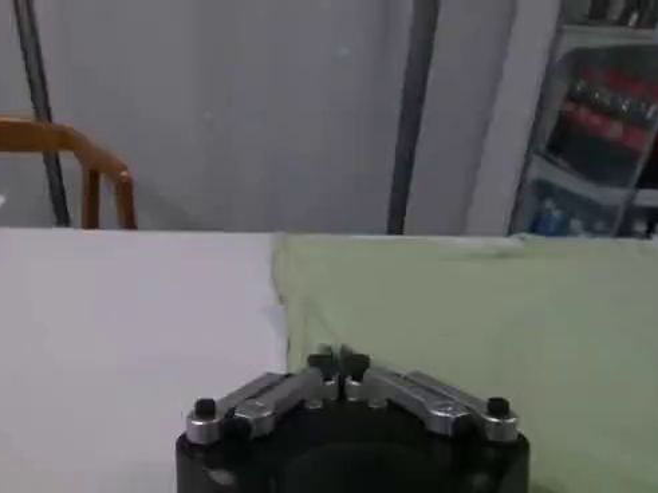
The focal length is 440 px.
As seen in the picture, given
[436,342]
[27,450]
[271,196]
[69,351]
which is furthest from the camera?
[271,196]

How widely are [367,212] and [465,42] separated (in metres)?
0.665

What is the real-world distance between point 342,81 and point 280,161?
1.121 ft

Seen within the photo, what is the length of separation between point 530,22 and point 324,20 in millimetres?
634

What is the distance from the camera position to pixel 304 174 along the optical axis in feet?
5.269

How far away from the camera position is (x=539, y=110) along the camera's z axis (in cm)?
133.0

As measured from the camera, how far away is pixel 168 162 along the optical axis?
1508 millimetres

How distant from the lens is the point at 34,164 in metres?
1.436

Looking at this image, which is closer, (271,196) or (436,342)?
(436,342)

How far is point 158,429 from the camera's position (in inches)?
11.12

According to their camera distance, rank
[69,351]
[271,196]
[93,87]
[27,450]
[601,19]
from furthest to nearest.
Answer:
[271,196], [93,87], [601,19], [69,351], [27,450]

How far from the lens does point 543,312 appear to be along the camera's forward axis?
453mm

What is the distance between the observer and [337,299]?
1.436 ft

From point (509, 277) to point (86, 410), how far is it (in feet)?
1.439

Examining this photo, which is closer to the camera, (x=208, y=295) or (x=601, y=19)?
(x=208, y=295)

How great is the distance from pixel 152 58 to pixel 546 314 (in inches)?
53.57

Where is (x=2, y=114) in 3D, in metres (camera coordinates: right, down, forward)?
(-1.035, -0.418, 1.351)

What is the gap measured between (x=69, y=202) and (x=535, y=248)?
151.0 centimetres

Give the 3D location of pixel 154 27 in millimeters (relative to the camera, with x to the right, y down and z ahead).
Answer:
(-531, -666, 1325)

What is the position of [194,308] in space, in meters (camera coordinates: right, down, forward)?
(-0.124, 0.058, 0.403)

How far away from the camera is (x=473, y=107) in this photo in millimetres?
1579

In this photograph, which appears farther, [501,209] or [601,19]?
[501,209]

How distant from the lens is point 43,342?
344mm
